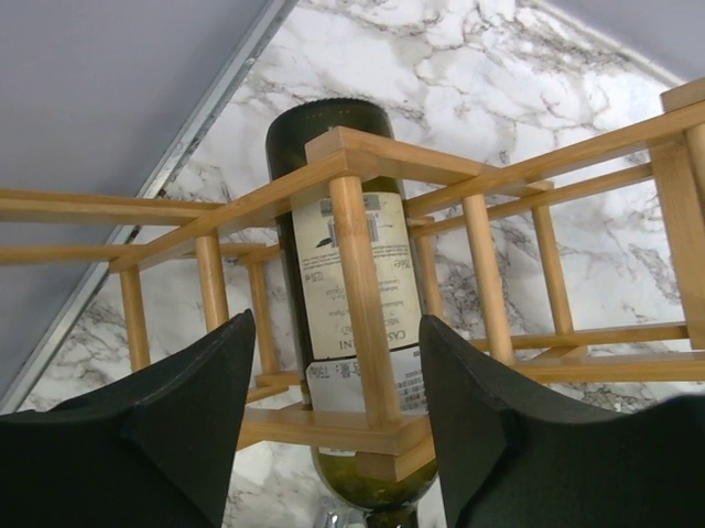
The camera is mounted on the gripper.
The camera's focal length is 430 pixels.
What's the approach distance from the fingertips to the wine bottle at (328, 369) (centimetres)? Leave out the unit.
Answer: 1.6
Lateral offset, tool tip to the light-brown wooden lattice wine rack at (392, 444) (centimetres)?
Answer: right 2.0
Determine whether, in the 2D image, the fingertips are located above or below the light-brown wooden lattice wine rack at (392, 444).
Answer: above
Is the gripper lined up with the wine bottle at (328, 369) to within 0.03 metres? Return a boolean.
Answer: false
